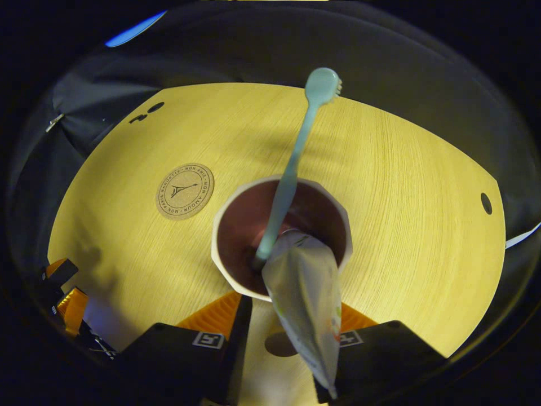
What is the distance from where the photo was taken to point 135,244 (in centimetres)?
19.0

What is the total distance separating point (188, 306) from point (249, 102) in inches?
15.30

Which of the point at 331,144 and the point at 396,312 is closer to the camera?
the point at 396,312

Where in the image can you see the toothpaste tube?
(307, 301)

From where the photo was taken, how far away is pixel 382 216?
0.18m

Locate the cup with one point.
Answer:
(228, 225)

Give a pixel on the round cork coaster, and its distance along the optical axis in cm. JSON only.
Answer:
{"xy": [185, 190], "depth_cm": 22.0}

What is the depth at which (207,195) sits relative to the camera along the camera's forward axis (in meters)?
0.21

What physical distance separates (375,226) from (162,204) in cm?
26.8

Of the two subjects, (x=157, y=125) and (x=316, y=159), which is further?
(x=157, y=125)

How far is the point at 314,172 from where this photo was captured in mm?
217

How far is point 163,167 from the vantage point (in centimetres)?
24.6

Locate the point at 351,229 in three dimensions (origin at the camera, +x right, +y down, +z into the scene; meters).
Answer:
(0.087, 0.032, 0.181)

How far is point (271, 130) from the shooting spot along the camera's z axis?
26.0 cm

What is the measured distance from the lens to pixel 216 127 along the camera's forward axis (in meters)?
0.28

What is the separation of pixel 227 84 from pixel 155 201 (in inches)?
14.69

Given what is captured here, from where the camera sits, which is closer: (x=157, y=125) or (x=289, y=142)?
(x=289, y=142)

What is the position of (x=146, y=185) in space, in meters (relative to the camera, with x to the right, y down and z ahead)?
(-0.192, -0.032, 0.234)

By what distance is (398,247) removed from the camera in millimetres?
163

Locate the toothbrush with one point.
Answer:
(290,169)

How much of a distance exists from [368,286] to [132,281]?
28.5cm
